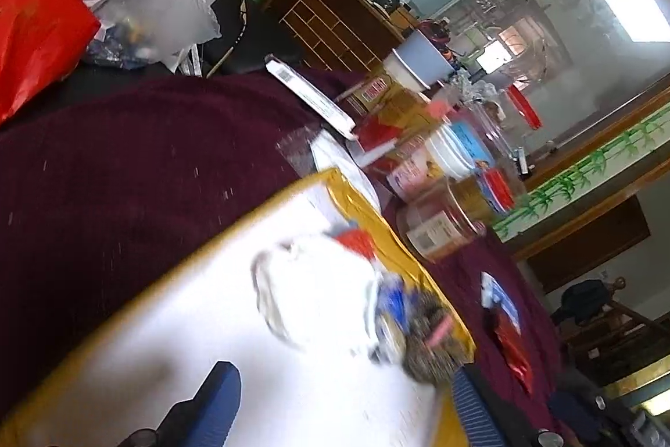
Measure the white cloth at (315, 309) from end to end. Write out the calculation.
Physical span ≈ 7.8 cm
Endpoints: (315, 235), (315, 350)
Span in the image = 350 - 235 = 115 px
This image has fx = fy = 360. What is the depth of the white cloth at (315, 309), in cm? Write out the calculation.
Depth = focal length * physical span / span in the image = 360 * 7.8 / 115 = 24.4 cm
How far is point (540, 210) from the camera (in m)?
1.368
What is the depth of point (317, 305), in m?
0.226
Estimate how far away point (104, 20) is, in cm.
50.3
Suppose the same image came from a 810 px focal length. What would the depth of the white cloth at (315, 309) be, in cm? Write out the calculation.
Depth = focal length * physical span / span in the image = 810 * 7.8 / 115 = 54.9 cm
